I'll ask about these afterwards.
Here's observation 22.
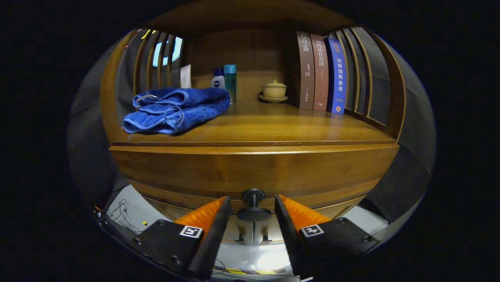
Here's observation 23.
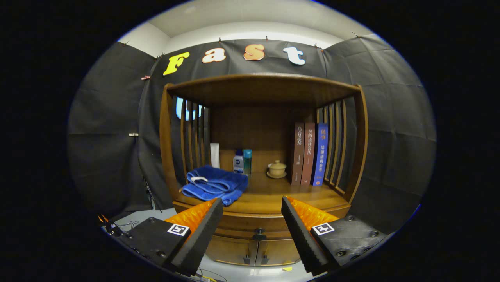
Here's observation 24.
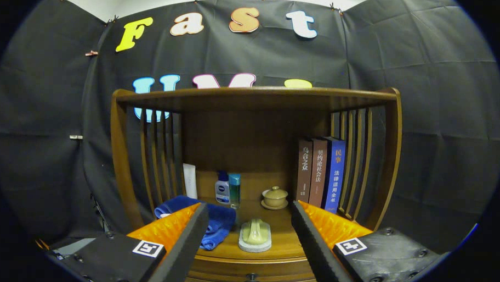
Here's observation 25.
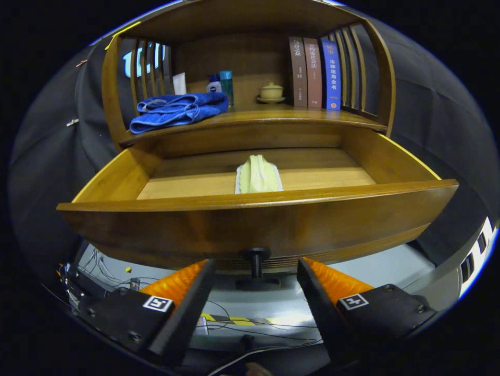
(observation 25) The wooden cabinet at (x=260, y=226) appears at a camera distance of 107 millimetres.
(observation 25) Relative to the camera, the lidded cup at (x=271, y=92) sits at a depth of 418 millimetres.
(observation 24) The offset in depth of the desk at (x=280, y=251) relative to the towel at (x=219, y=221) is -67 millimetres.
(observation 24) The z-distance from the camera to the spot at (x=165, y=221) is 106 millimetres.
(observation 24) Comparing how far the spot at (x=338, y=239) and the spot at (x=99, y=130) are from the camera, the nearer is the spot at (x=338, y=239).
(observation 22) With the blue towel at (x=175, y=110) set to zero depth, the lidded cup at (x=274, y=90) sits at 178 millimetres.
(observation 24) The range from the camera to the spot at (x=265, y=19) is 925 millimetres.
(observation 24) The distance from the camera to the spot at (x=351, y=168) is 442 millimetres.
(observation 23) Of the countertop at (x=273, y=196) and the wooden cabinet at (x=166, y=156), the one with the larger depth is the countertop.
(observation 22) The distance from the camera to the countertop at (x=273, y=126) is 160 millimetres.
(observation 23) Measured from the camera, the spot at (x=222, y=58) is 889 millimetres away.
